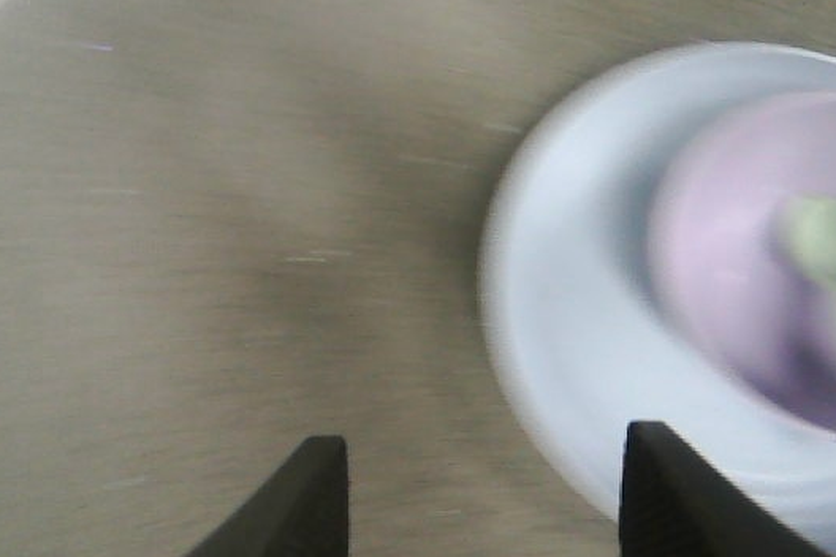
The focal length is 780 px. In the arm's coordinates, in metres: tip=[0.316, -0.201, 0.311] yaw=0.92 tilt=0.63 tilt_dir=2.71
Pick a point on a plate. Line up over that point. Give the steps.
Plate: pixel (588, 359)
Where the gripper would land: (549, 471)
Gap right in the image: about 0.018 m
Gap up in the image: about 0.046 m
Image right, in the arm's axes = (cos(yaw), sin(yaw)) = (cos(0.92), sin(0.92)) = (0.606, 0.796)
Image up, in the arm's axes = (-sin(yaw), cos(yaw)) = (-0.796, 0.606)
Move = gap right * image right + gap up * image up = 0.018 * (0.606, 0.796) + 0.046 * (-0.796, 0.606) = (-0.026, 0.042) m
New position = tip + move = (0.316, -0.201) + (-0.026, 0.042) = (0.290, -0.159) m
Distance to move = sqrt((-0.026)^2 + 0.042^2) = 0.049 m
Already lined up (within 0.02 m)? 0.049 >= 0.02, so no
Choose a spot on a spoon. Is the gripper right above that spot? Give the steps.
Spoon: pixel (824, 236)
Where the gripper would land: (549, 471)
Gap right in the image: about 0.119 m
Gap up in the image: about 0.098 m
Image right, in the arm's axes = (cos(yaw), sin(yaw)) = (cos(0.92), sin(0.92)) = (0.606, 0.796)
Image up, in the arm's axes = (-sin(yaw), cos(yaw)) = (-0.796, 0.606)
Move = gap right * image right + gap up * image up = 0.119 * (0.606, 0.796) + 0.098 * (-0.796, 0.606) = (-0.006, 0.154) m
New position = tip + move = (0.316, -0.201) + (-0.006, 0.154) = (0.310, -0.047) m
Distance to move = sqrt((-0.006)^2 + 0.154^2) = 0.154 m
Lined up (within 0.02 m)? 0.154 >= 0.02, so no
